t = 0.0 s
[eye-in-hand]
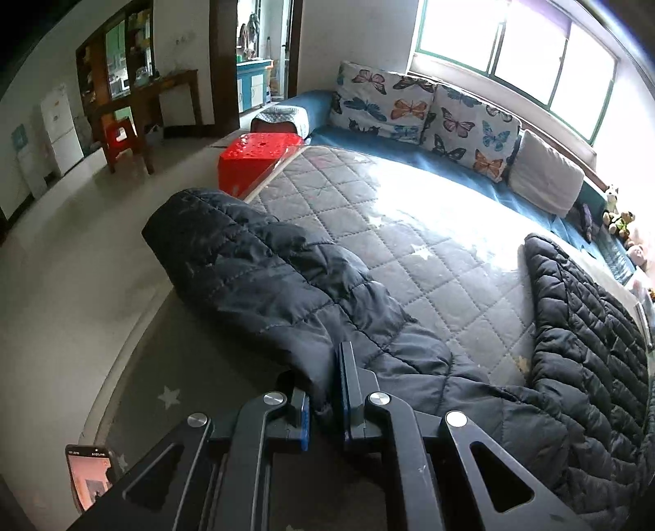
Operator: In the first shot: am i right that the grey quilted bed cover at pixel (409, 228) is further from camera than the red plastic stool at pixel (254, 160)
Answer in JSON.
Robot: {"value": false}
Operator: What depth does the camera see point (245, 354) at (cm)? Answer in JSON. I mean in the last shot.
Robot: {"value_cm": 22.4}
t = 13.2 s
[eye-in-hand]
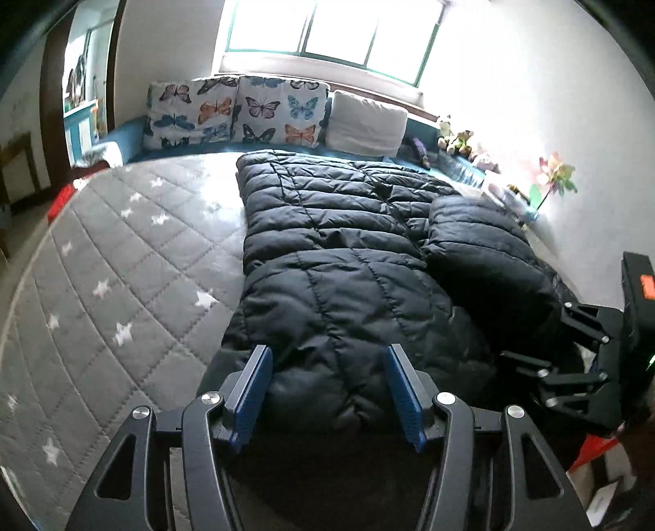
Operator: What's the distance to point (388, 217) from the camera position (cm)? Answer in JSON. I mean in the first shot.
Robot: {"value_cm": 36.1}
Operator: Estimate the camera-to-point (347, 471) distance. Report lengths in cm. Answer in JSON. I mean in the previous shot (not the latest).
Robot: {"value_cm": 16.9}
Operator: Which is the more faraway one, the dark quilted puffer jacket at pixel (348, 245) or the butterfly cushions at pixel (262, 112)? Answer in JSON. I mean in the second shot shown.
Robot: {"value": "butterfly cushions"}
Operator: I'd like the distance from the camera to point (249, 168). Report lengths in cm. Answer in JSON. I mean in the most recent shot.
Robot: {"value_cm": 34.8}
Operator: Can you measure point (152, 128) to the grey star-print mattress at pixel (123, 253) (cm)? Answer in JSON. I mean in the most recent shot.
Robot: {"value_cm": 159.4}
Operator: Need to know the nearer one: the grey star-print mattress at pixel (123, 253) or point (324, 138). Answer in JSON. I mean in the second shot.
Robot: {"value": "grey star-print mattress at pixel (123, 253)"}
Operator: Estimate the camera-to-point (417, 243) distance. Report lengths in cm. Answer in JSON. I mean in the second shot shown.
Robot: {"value_cm": 31.6}
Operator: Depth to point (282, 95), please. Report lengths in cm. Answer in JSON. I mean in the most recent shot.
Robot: {"value_cm": 131.1}
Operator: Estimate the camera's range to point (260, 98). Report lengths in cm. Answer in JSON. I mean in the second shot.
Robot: {"value_cm": 128.6}
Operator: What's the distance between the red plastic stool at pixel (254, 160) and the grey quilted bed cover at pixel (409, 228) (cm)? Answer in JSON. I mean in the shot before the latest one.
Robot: {"value_cm": 74.4}
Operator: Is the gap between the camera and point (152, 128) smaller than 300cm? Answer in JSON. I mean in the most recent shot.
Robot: {"value": true}
